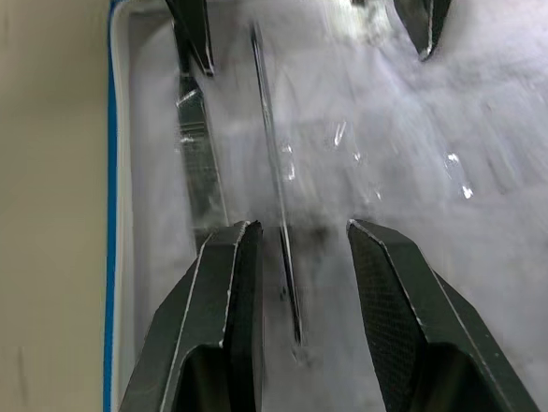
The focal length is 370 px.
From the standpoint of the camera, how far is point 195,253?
98 millimetres

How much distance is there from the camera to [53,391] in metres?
0.085

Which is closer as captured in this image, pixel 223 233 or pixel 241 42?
pixel 223 233

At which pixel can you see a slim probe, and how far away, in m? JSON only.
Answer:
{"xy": [271, 146], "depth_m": 0.109}

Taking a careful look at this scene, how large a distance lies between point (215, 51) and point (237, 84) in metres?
0.015

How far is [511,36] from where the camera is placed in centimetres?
12.7

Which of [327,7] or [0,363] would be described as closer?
[0,363]

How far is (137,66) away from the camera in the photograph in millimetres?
114

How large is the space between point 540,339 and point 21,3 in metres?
0.191

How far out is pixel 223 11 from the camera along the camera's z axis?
0.406ft

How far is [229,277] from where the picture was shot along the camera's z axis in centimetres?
6.6

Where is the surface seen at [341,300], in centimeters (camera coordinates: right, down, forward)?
(1.8, 2.5, 9.7)

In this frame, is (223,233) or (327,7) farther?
(327,7)

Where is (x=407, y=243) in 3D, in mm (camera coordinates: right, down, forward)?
(28, 8, 78)

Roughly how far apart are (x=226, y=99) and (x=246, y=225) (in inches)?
1.77

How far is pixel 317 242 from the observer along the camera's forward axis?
0.102 meters

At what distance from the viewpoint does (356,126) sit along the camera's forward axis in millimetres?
111

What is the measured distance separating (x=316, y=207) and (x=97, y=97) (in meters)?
0.075
